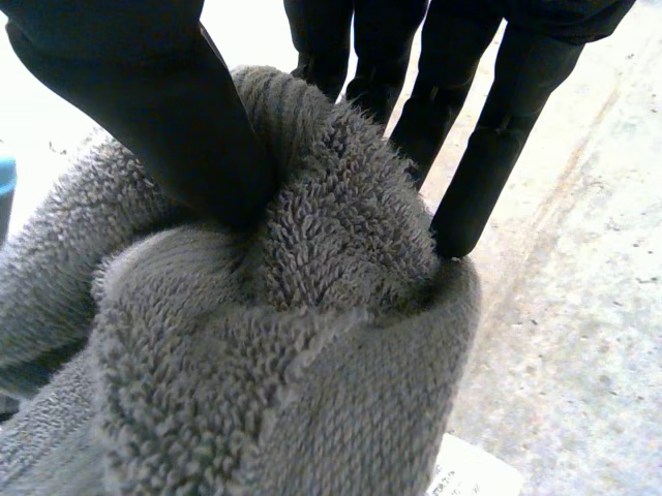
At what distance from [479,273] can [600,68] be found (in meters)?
0.44

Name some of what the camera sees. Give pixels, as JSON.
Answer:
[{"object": "towel", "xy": [311, 342]}]

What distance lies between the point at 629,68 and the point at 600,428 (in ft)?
2.02

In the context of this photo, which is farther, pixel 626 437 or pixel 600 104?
pixel 600 104

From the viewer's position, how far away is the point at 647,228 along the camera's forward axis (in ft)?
2.13

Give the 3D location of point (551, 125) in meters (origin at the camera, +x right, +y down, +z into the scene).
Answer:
(0.424, -0.226, 0.765)

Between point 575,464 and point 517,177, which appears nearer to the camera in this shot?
point 575,464

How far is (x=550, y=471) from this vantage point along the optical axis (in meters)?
0.63

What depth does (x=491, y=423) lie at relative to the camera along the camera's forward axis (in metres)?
0.69

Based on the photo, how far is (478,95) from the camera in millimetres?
858

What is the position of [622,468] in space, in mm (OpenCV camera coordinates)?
(432, 329, 592)

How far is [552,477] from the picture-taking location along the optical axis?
63.2 centimetres

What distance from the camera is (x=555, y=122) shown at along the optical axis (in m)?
0.76

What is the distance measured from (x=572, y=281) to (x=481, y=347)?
19.1cm

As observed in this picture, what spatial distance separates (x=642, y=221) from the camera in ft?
2.14

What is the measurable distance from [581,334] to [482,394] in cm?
19.2

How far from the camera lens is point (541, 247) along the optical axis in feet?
2.37
